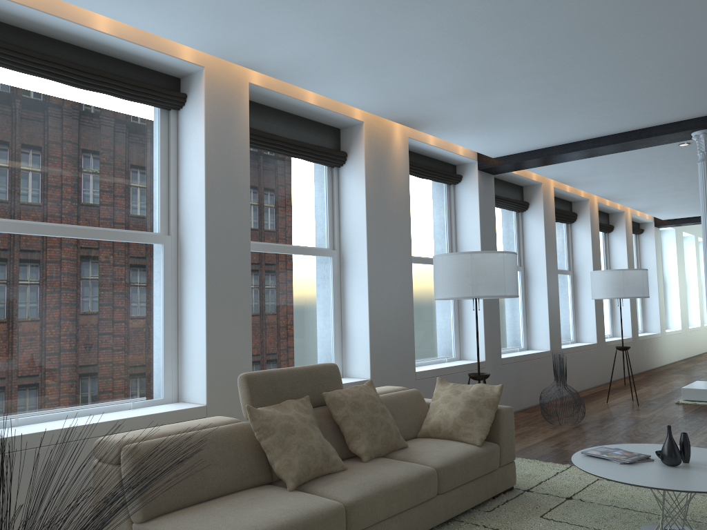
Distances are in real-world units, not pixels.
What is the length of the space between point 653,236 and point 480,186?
7422 mm

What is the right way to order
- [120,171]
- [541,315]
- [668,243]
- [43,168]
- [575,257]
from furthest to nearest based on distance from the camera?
[668,243] → [575,257] → [541,315] → [120,171] → [43,168]

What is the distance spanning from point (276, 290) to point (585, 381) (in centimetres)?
613

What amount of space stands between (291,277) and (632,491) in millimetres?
3007

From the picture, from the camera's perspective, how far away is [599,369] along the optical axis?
9794mm

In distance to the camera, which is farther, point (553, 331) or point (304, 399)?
point (553, 331)

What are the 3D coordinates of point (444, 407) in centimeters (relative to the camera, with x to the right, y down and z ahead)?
(63, 99, 426)

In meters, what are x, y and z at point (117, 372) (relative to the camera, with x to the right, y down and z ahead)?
(-1.53, 0.70, 3.98)

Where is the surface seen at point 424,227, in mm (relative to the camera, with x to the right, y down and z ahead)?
(797, -424, 6898)

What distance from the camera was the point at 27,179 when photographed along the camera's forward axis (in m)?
3.67

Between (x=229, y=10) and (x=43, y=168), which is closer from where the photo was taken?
(x=229, y=10)

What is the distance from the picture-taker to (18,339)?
3542 mm

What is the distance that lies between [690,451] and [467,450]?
4.25ft

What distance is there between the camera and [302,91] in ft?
16.4

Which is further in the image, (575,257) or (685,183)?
(575,257)

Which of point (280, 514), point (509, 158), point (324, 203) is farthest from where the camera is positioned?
point (509, 158)

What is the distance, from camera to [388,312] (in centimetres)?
567

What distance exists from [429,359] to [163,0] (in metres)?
4.52

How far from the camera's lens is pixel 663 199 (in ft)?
33.1

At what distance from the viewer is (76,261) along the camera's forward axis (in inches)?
151

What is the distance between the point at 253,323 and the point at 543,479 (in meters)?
2.48

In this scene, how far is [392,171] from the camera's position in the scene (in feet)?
19.3

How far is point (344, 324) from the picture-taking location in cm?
564
